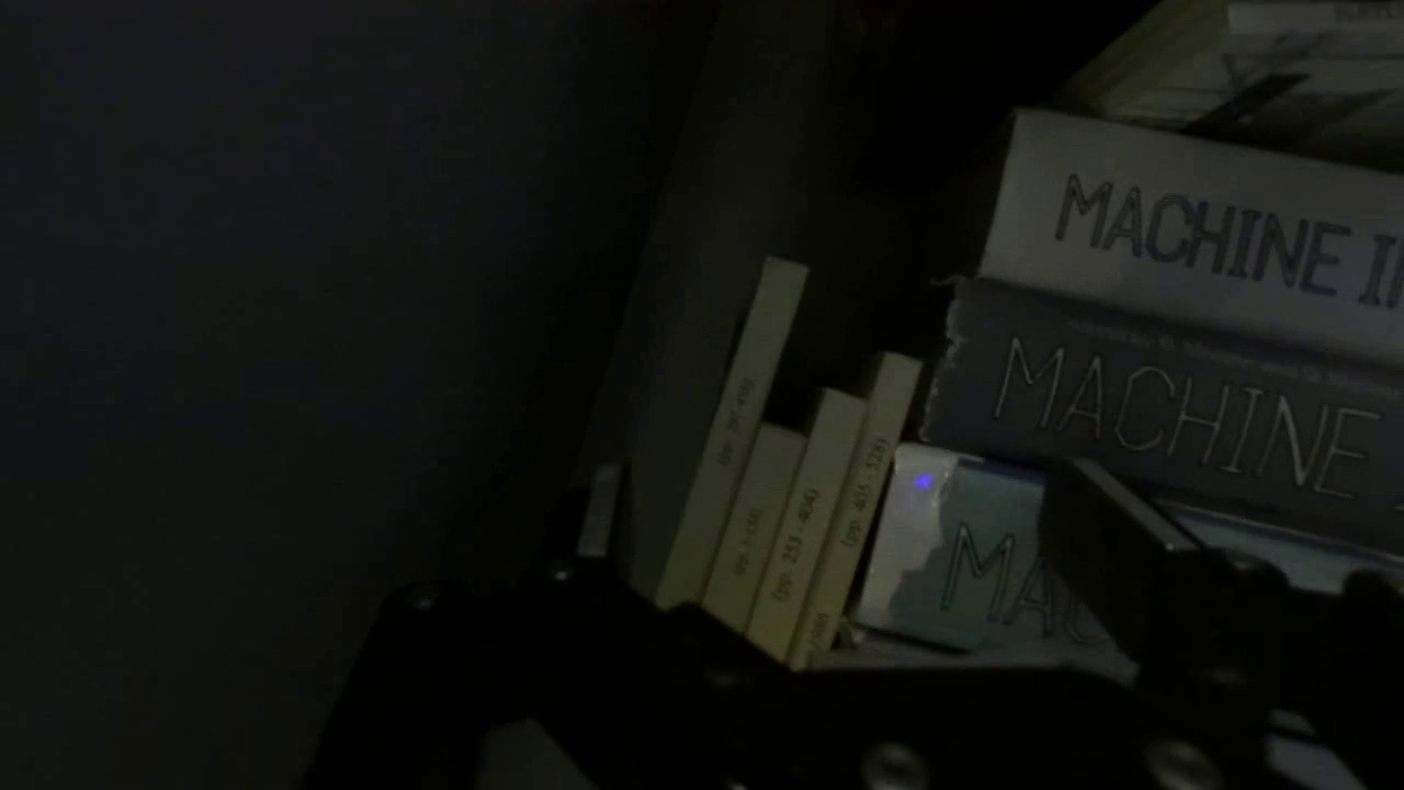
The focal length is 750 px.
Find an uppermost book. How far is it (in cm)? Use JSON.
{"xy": [1225, 237], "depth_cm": 16.3}
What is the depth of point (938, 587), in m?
0.161
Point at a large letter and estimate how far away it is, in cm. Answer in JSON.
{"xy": [1016, 347], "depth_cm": 16.3}
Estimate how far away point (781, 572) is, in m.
0.165
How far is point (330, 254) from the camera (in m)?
0.109
